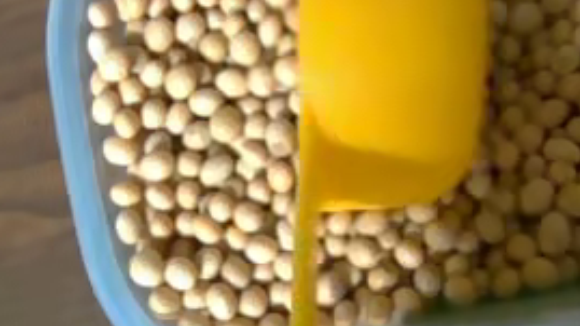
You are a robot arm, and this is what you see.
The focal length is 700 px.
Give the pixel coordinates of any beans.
(195, 132)
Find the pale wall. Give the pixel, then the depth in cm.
I'd need a view that shows the pale wall, and this one doesn't.
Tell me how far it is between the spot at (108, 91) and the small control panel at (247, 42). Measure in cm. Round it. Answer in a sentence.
I can't find the small control panel in this picture.
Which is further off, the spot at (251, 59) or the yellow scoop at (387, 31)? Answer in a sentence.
It would be the spot at (251, 59).
